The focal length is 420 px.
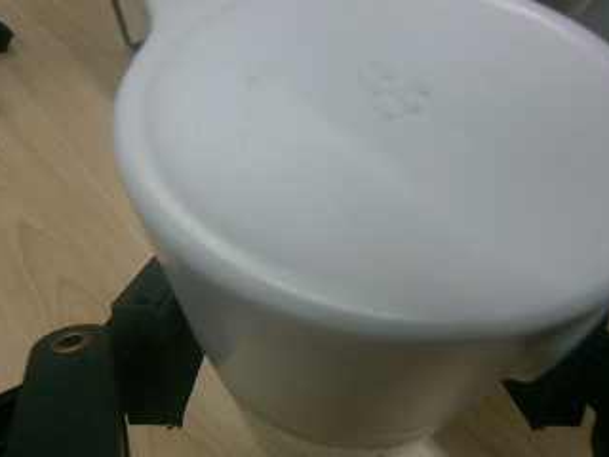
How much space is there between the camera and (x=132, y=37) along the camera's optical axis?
32.9cm

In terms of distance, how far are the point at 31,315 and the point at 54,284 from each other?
1.7cm

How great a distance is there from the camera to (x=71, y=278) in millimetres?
205

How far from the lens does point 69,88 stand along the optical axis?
29.3 centimetres

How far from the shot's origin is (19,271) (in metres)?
0.206

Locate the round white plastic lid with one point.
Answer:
(396, 162)

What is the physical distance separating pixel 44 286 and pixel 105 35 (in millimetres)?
241

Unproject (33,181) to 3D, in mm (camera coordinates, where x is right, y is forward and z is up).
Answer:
(-156, 236, 27)

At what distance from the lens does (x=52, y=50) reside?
12.79 inches

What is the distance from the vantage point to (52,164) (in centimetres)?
24.4

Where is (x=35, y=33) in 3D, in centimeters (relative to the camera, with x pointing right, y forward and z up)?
(-22.4, 34.2, 16.3)

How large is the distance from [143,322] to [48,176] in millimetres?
211

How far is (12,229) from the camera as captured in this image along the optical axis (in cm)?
21.8

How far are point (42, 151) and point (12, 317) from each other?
4.24 inches

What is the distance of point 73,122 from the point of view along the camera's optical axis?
268 mm
